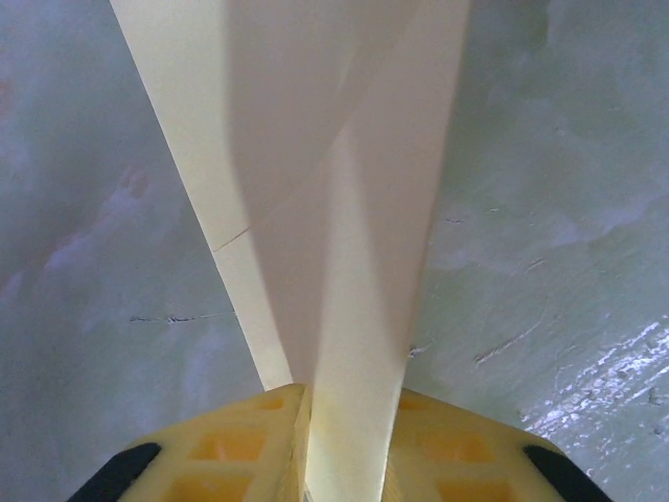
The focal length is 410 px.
Does the hand's line of travel pass the folded paper @ (335,188) at a distance of 5 cm or less? True or false?
Answer:
True
What's the forward offset of the folded paper @ (335,188) from the fingertips along the tool axis? Answer in a sentence.
Answer:
Measured along the approach axis, the fingertips are short of the folded paper @ (335,188) by 3.0 cm.
